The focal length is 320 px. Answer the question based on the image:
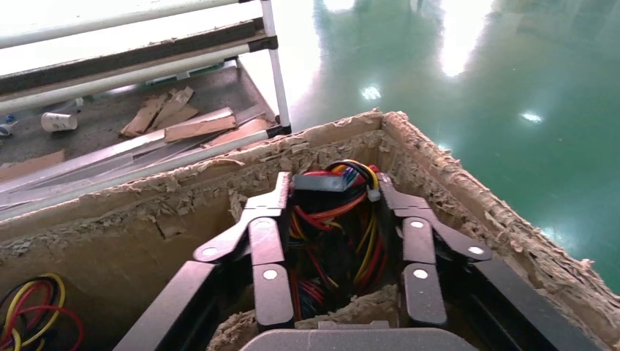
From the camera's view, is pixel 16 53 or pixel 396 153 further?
pixel 16 53

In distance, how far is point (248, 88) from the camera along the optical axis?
131.3 cm

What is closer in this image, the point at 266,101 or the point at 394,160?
the point at 394,160

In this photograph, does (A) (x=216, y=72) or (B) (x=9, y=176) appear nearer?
(B) (x=9, y=176)

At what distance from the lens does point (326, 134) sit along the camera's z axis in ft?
0.676

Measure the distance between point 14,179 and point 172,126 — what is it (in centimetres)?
49.3

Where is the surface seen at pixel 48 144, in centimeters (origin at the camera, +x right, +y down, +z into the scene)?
(-94.2, -12.3, 112.8)

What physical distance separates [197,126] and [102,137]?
354 mm

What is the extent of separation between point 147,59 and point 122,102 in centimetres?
73.5

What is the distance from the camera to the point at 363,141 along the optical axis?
0.217 m

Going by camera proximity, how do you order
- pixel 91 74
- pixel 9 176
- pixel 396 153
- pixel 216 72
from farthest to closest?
1. pixel 216 72
2. pixel 9 176
3. pixel 91 74
4. pixel 396 153

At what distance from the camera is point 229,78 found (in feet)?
4.575

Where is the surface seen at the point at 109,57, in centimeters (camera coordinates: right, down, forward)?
(-43.3, -25.9, 67.4)

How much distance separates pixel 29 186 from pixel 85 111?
45.2cm

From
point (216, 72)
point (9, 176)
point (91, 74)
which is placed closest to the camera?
point (91, 74)

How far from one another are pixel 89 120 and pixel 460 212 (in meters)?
1.438

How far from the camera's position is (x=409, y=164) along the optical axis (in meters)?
0.201

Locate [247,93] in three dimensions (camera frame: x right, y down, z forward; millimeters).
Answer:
(-262, -347, 1290)

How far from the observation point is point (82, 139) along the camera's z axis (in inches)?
44.69

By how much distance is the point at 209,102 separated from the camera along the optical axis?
1260mm

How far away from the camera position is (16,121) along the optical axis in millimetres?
1249

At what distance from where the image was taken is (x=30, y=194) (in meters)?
0.919

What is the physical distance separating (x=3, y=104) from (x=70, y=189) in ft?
1.162
